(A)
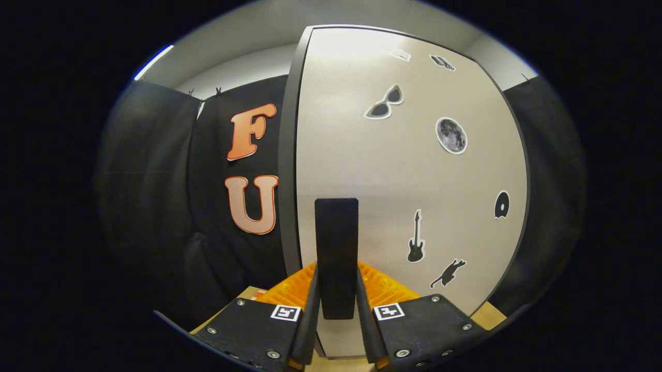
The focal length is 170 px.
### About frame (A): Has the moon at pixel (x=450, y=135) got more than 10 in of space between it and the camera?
No.

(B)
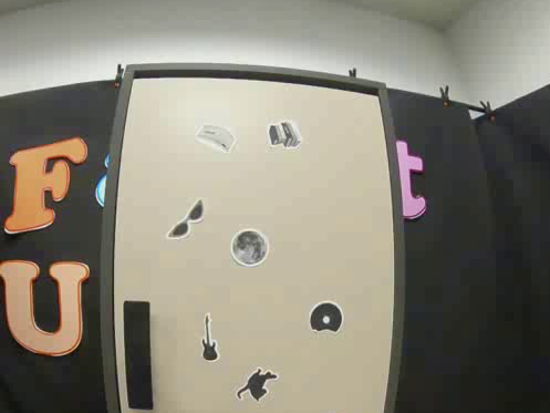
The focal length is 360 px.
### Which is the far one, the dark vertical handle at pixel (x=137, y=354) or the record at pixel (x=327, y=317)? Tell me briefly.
The record is farther.

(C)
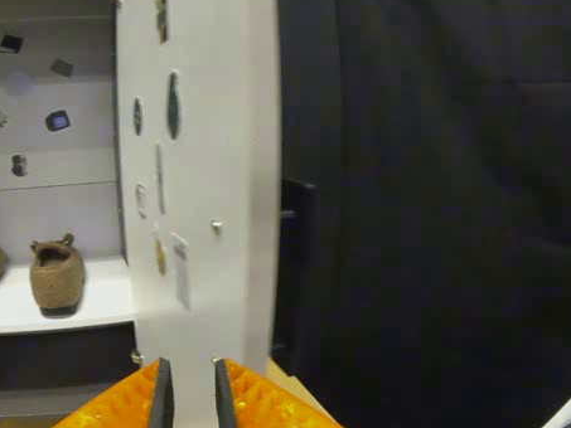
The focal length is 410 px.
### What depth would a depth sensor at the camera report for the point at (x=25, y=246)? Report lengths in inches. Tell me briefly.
Maybe 26.2 in.

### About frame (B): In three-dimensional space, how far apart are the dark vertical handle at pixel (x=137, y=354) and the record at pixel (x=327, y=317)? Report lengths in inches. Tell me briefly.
~9.0 in

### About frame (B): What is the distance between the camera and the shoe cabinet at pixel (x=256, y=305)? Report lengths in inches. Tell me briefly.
Depth: 15.9 in.

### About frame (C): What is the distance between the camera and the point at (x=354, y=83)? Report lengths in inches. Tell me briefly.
Estimated at 38.1 in.

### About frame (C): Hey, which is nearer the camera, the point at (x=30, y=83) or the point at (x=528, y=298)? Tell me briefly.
That would be the point at (x=30, y=83).

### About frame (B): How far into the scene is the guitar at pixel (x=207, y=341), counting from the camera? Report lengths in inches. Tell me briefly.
15.1 in or so.

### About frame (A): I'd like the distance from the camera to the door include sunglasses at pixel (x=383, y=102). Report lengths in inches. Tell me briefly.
Around 5.6 in.

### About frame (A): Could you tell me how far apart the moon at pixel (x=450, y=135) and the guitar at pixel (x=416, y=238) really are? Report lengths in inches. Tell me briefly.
Around 5.1 in.

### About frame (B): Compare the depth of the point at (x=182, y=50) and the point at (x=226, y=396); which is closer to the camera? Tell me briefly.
The nearer one is the point at (x=226, y=396).

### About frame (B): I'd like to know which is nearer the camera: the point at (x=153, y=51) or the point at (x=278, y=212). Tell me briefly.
The point at (x=278, y=212) is closest.

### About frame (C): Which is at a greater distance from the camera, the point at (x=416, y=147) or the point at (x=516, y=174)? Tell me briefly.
It would be the point at (x=416, y=147).

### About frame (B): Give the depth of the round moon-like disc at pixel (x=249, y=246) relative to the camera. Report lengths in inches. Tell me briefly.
I'd estimate 16.5 in.

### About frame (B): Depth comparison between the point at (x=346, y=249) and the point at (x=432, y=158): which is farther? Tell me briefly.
That would be the point at (x=432, y=158).

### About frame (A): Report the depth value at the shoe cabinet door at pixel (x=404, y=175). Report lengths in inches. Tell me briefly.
5.7 in, roughly.

